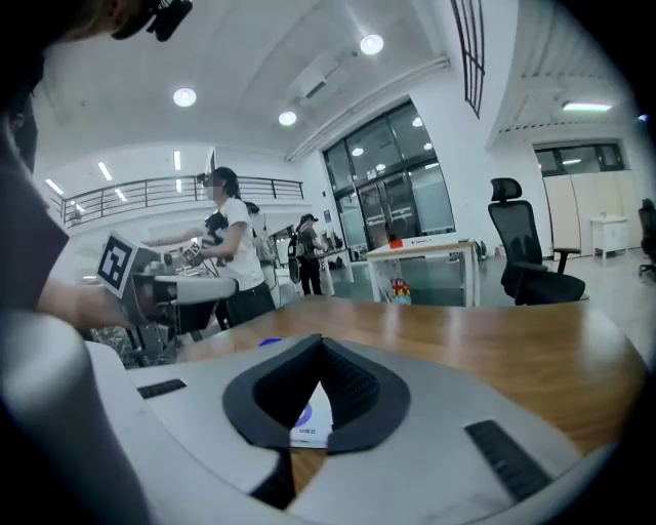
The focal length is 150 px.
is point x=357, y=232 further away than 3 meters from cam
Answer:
yep
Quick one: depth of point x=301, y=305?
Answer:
0.65 meters
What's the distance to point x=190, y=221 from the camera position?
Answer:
3.15 meters
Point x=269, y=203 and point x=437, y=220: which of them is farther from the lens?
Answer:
point x=269, y=203
